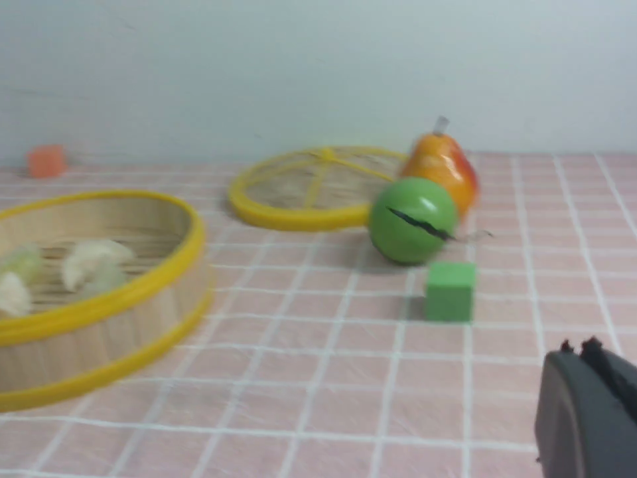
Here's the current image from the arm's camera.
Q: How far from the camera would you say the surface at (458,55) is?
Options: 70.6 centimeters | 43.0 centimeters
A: 70.6 centimeters
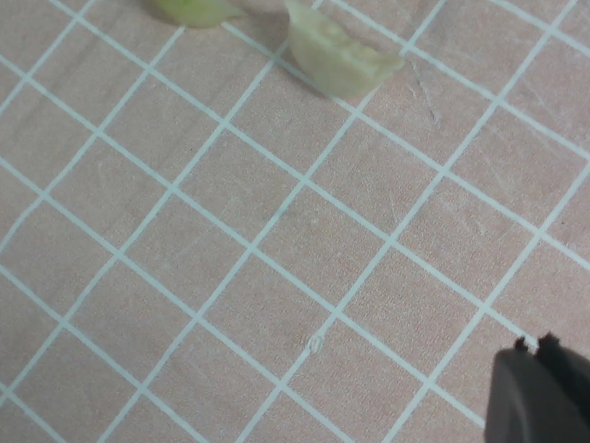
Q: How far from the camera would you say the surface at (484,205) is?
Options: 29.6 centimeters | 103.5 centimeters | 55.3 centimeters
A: 29.6 centimeters
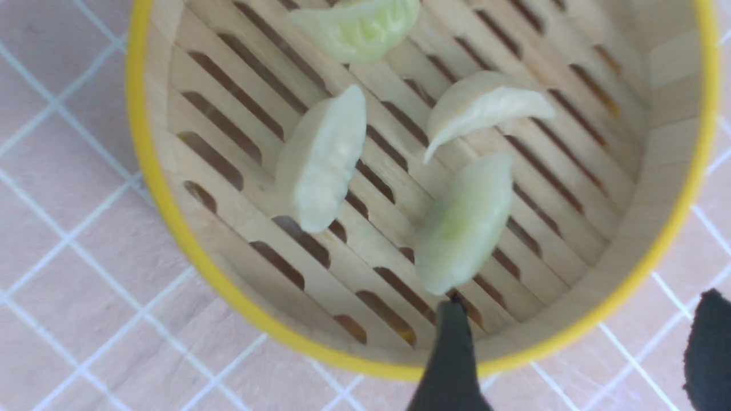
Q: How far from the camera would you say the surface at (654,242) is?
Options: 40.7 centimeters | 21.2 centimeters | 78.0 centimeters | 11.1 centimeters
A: 21.2 centimeters
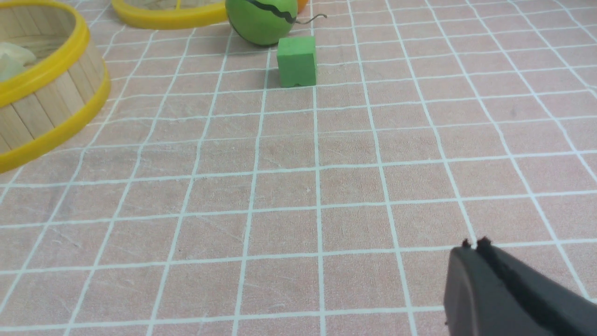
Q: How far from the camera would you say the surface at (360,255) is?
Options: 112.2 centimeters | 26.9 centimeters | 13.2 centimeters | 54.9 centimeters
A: 26.9 centimeters
